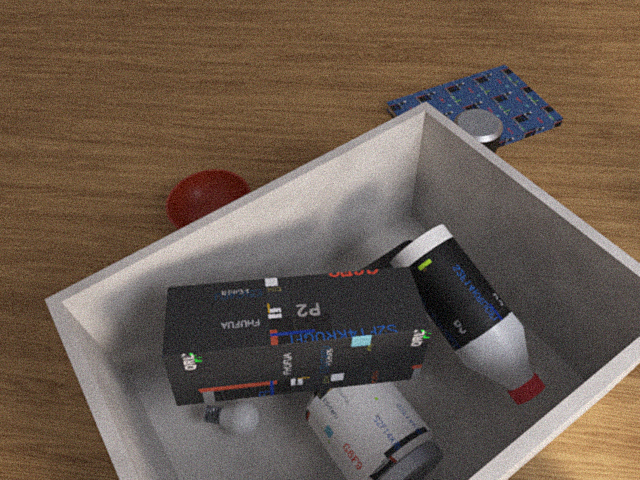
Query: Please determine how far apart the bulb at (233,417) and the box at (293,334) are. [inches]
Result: 5.8 inches
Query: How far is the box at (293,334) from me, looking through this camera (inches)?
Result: 15.6 inches
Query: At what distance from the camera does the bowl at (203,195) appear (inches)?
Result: 27.3 inches
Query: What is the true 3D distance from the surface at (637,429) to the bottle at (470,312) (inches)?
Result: 8.4 inches
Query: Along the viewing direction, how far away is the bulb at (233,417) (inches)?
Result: 19.3 inches
